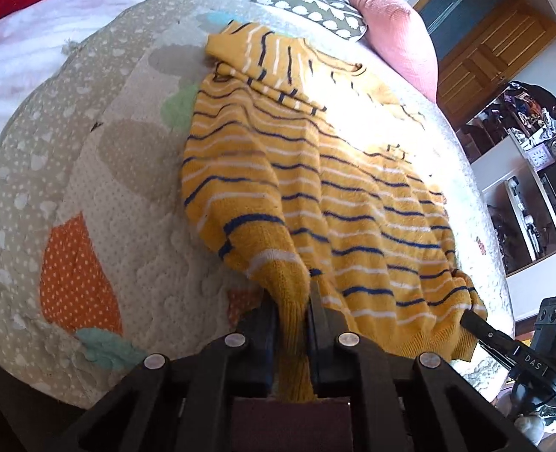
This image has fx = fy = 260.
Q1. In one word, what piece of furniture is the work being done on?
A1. Bed

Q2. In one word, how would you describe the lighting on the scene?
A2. Bright

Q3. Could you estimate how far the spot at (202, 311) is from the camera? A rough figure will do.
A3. 6 in from the camera.

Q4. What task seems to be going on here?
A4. Folding a striped garment

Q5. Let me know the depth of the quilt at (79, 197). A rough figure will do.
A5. About 6 in.

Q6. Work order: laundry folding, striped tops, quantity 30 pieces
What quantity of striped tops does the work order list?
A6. The work order lists 30 pieces.

